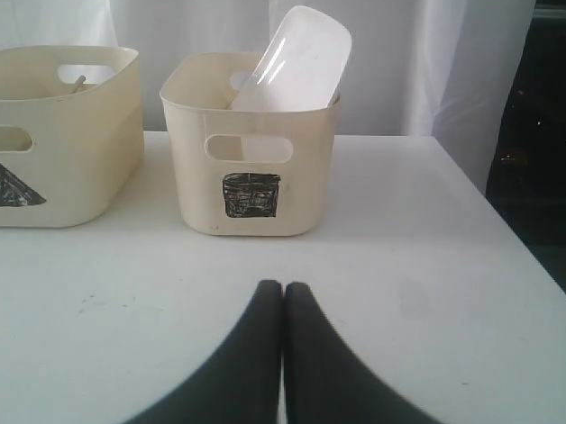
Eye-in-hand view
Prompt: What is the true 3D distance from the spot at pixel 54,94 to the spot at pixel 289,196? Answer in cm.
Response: distance from the spot at pixel 54,94 to the spot at pixel 289,196 is roughly 42 cm

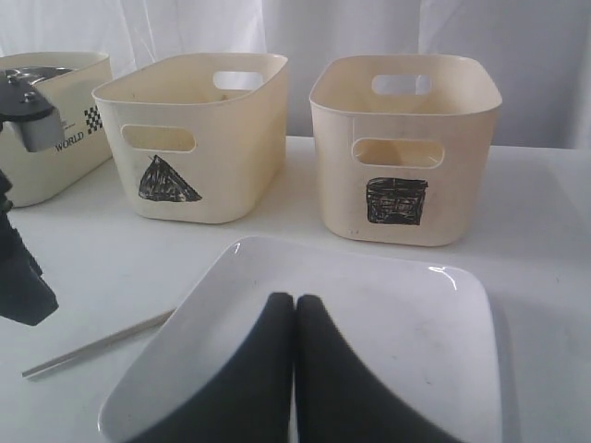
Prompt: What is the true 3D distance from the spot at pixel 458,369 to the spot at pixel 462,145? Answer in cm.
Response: distance from the spot at pixel 458,369 to the spot at pixel 462,145 is roughly 17 cm

